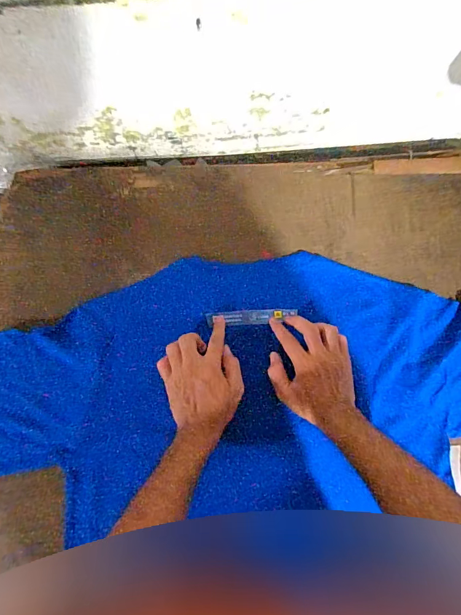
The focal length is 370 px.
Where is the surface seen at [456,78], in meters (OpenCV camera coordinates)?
(0.309, -0.313, 0.502)

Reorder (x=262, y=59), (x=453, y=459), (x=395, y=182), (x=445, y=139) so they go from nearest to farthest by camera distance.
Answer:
(x=262, y=59) → (x=453, y=459) → (x=395, y=182) → (x=445, y=139)

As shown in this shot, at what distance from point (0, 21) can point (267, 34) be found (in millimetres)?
273

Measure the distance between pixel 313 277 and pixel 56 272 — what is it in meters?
0.385

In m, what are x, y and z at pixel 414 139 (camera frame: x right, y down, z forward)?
(0.325, -0.296, 0.648)

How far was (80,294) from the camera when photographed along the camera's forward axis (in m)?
0.545

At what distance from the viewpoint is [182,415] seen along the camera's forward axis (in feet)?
1.584

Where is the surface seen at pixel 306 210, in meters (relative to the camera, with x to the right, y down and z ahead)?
(0.117, -0.149, 0.566)

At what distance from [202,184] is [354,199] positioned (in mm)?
239

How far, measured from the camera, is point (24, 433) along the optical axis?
0.508m

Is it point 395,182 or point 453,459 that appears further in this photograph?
point 395,182

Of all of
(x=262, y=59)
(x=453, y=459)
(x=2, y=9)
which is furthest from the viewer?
(x=453, y=459)

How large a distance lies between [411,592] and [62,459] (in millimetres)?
432

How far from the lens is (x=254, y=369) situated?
0.532 meters

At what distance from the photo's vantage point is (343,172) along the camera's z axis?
587 mm

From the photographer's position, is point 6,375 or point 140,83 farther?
point 6,375

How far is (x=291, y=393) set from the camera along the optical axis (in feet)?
1.618

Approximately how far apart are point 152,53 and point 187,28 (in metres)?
0.054

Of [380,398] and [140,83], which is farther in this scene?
[380,398]

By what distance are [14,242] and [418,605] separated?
2.155ft

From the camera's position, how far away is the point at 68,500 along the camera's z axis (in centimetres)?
48.8

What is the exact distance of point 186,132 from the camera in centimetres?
56.5

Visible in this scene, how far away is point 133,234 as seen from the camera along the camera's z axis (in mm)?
565
